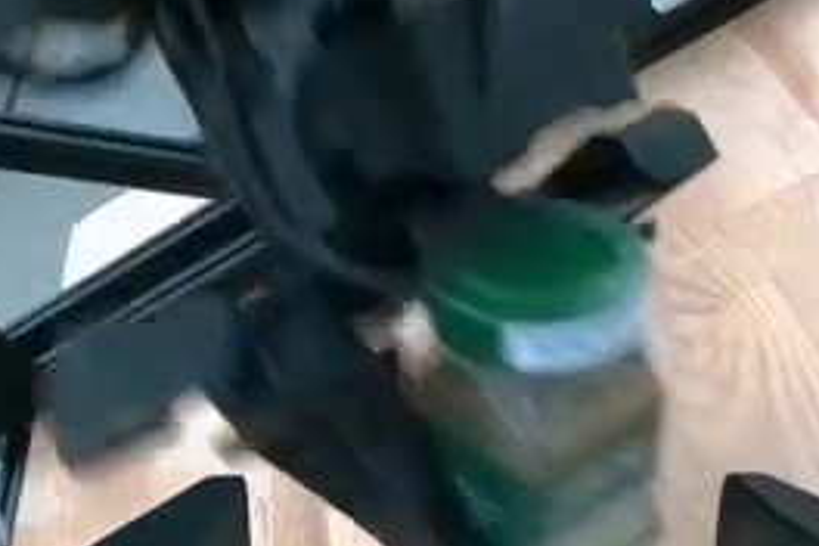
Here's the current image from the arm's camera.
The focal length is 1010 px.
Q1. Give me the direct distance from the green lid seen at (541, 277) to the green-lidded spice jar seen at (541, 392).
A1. 2.2cm

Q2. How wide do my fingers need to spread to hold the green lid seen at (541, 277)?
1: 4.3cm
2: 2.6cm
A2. 1: 4.3cm

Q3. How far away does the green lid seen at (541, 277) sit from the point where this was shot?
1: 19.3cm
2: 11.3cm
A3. 1: 19.3cm

